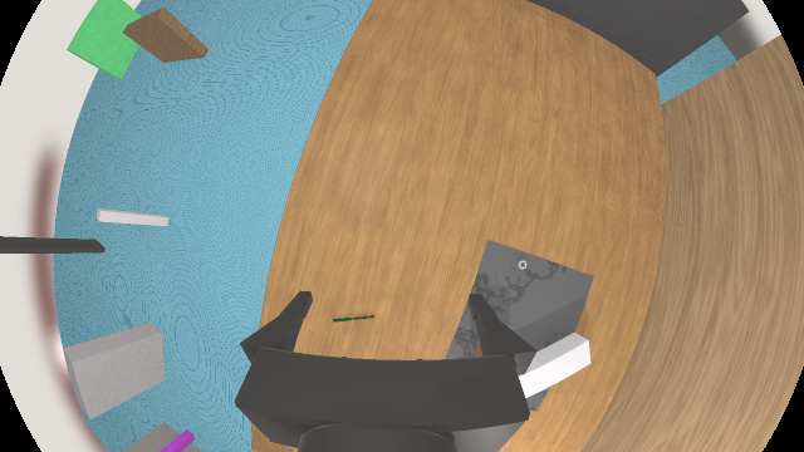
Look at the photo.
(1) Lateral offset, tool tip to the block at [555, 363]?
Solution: right by 10.1 inches
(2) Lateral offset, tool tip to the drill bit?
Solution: left by 3.0 inches
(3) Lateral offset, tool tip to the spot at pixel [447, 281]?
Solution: right by 3.0 inches
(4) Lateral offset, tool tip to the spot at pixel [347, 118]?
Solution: left by 3.4 inches
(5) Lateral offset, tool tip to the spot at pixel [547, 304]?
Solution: right by 9.9 inches
